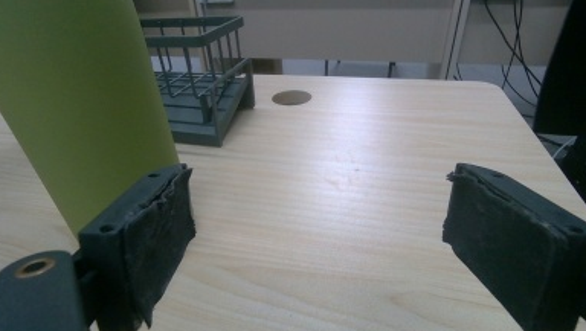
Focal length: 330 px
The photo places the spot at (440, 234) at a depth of 22 centimetres.
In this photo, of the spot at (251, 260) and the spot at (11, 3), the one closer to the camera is the spot at (11, 3).
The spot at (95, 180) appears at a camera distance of 16 centimetres.
